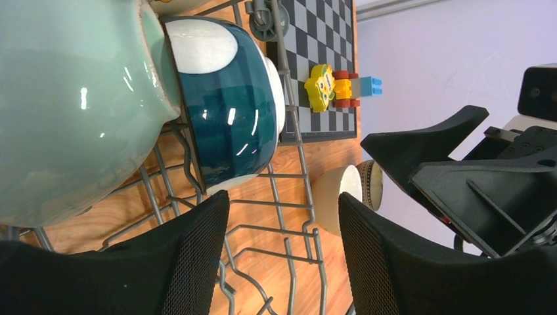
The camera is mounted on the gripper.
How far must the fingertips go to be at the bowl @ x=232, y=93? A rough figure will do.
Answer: 6cm
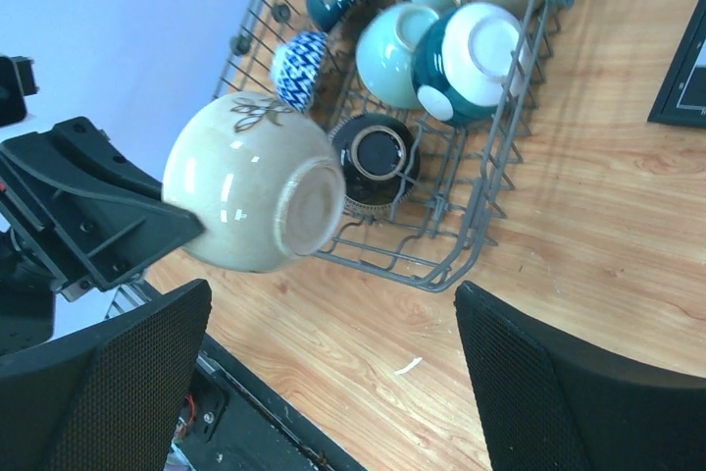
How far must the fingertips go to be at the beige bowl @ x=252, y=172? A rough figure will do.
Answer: 10cm
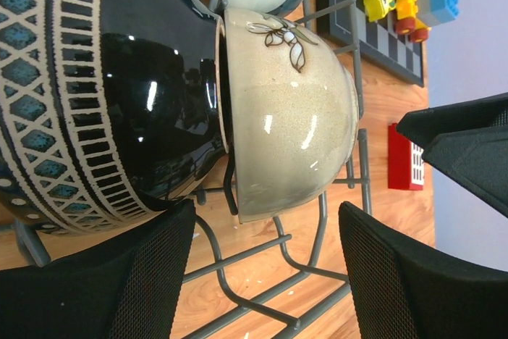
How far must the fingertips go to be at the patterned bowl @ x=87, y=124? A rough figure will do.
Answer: 9cm
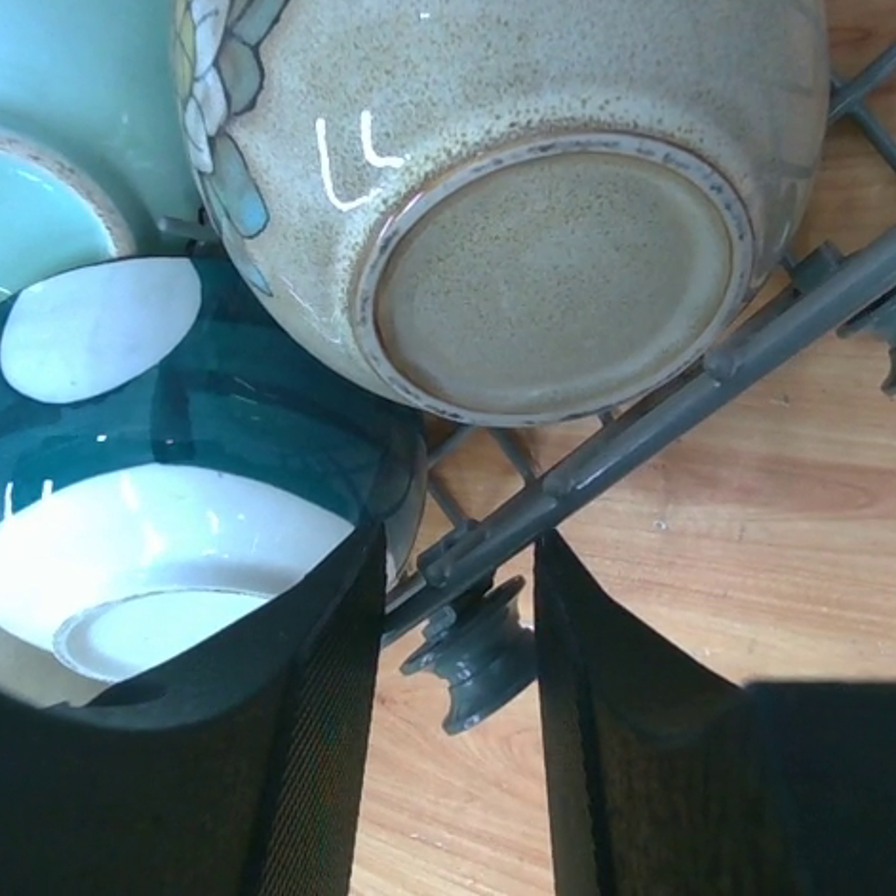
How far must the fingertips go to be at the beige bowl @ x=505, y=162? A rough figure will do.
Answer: 7cm
